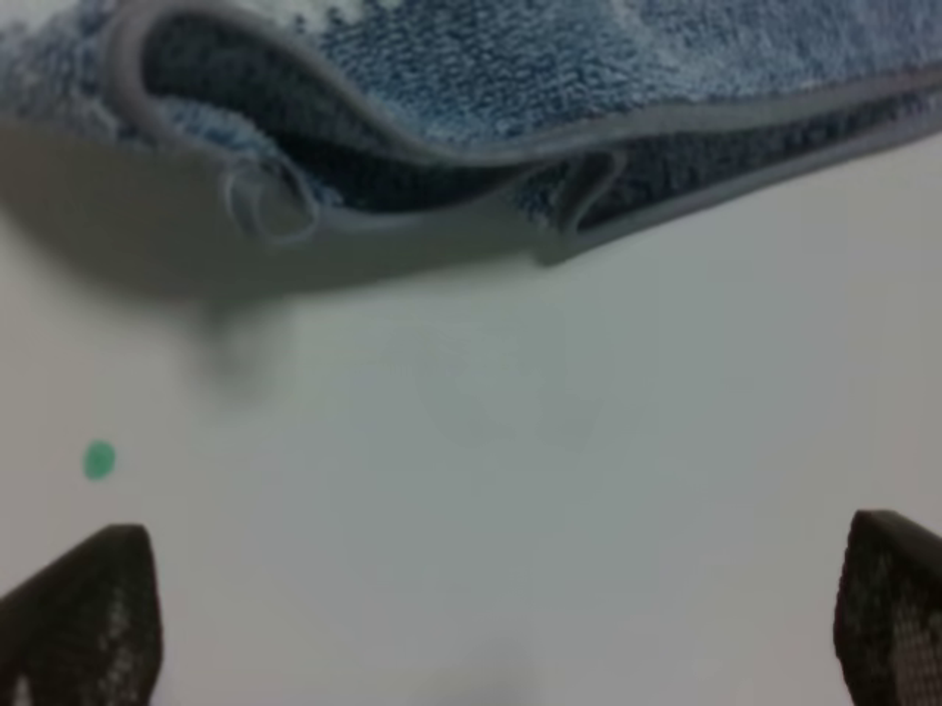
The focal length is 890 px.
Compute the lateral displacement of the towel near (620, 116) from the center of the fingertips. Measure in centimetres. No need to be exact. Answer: right: 3
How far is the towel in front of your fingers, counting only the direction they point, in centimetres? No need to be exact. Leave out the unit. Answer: 9
